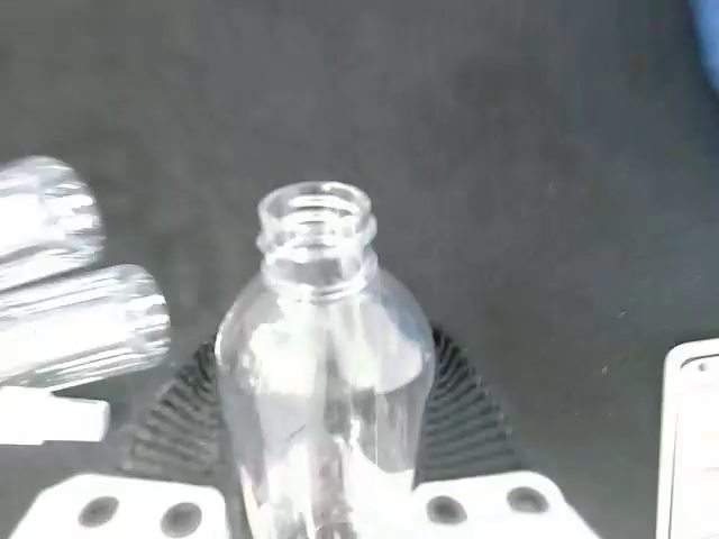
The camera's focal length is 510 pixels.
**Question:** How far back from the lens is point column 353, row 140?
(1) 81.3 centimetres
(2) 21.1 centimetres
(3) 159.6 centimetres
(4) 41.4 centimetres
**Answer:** (2)

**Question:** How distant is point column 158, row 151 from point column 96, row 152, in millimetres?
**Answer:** 25 millimetres

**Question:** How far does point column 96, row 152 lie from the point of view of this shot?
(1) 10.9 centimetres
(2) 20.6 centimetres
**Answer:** (2)

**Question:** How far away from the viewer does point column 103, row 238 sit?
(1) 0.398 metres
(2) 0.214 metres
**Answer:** (2)

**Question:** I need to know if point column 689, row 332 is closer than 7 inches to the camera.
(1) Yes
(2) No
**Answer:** (2)

